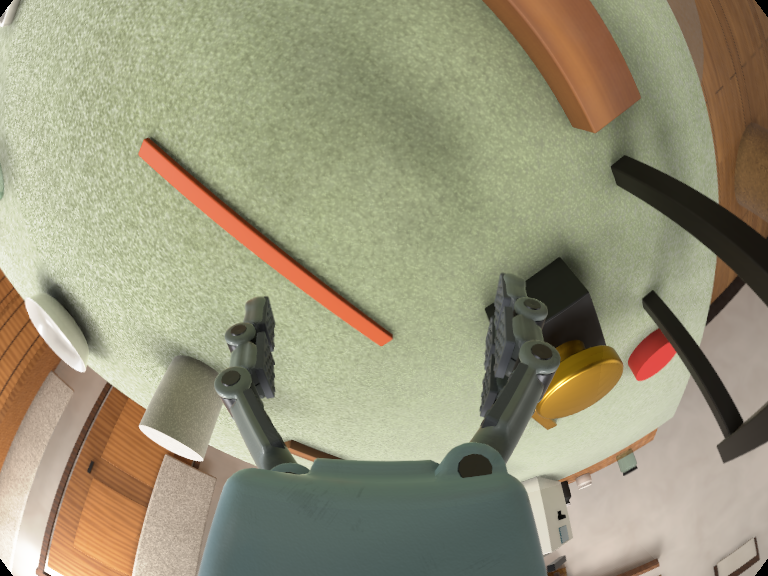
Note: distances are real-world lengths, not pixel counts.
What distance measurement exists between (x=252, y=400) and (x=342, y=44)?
0.201 m

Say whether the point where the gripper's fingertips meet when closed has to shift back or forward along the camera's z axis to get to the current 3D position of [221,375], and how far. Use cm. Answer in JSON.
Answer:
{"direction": "back", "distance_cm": 5.6}

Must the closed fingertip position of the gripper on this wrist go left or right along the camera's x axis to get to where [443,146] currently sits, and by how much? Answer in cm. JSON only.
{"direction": "right", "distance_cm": 4.2}

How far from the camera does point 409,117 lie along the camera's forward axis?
0.164 m

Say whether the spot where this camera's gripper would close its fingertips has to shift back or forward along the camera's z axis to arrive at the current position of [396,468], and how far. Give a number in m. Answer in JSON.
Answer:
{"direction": "back", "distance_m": 0.092}

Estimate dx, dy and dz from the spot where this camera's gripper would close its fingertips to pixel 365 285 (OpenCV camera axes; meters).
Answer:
(-0.015, -0.014, 0.103)

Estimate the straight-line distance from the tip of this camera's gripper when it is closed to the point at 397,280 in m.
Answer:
0.102

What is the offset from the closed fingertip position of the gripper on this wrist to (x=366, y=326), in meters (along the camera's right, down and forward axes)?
(-0.015, 0.025, 0.122)

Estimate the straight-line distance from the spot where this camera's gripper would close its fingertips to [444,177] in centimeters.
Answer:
11.1

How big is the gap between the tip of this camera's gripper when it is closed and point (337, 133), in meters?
0.123

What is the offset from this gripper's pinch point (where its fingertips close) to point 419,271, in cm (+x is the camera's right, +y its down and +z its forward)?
(3.1, -2.6, 9.3)

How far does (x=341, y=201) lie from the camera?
20.2 centimetres

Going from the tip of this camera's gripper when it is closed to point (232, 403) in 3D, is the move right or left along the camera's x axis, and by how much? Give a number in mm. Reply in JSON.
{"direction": "left", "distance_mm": 53}

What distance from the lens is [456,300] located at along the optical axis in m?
0.257

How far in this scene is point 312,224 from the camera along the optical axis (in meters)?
0.213

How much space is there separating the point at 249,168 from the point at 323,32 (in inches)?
4.42

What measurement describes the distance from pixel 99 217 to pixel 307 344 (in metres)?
0.291

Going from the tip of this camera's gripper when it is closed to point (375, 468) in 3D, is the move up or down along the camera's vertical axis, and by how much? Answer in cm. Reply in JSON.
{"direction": "down", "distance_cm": 2.8}

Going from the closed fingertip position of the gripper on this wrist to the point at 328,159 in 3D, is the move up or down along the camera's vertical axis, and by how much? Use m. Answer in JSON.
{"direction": "up", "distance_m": 0.102}

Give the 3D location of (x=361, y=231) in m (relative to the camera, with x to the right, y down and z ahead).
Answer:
(-0.017, -0.044, 0.217)
